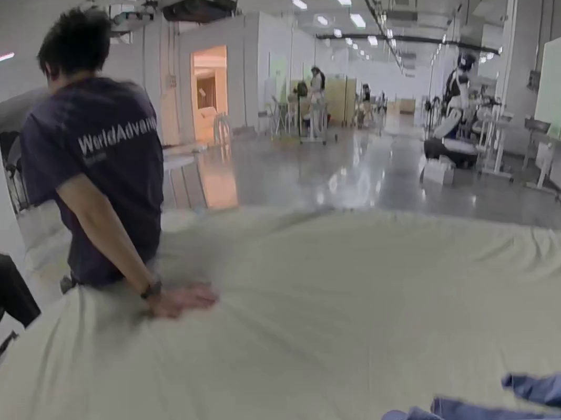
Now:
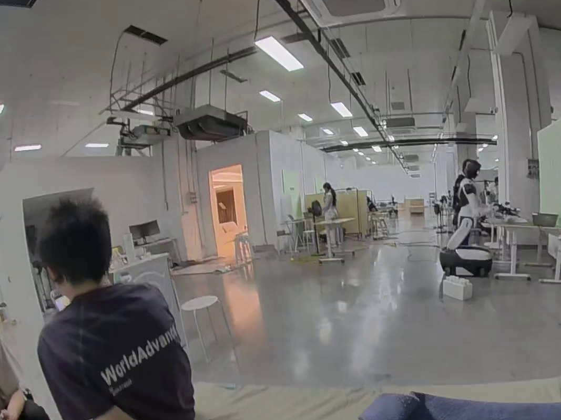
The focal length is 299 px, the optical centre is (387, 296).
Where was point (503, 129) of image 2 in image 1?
[510, 37]
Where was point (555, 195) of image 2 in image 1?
[551, 107]
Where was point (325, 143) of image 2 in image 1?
[319, 30]
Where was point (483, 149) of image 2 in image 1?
[486, 60]
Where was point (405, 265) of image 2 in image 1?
[388, 154]
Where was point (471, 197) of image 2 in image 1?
[463, 87]
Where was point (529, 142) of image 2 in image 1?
[534, 56]
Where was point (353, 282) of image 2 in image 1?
[333, 161]
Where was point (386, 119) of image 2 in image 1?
[387, 12]
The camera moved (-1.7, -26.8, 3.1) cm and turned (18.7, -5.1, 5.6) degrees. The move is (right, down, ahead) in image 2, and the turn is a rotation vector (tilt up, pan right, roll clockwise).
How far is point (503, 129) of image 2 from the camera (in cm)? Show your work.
Match in image 1: (510, 37)
Lens distortion: too large to triangulate
Depth ≈ 488.6 cm
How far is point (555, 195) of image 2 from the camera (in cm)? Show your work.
Match in image 1: (551, 107)
Lens distortion: too large to triangulate
Depth ≈ 347.3 cm
